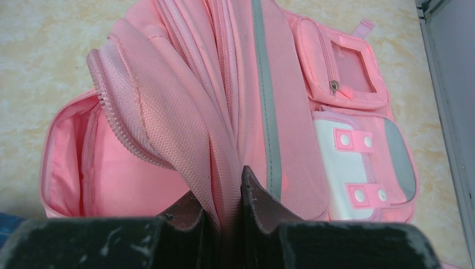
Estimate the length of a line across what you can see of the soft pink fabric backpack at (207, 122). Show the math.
True span ≈ 41.0 cm
Endpoints: (52, 122), (393, 122)
Span in the image = 393 - 52 = 341 px
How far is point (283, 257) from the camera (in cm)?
3.6
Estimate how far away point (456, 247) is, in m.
0.346
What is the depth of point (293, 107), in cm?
23.1
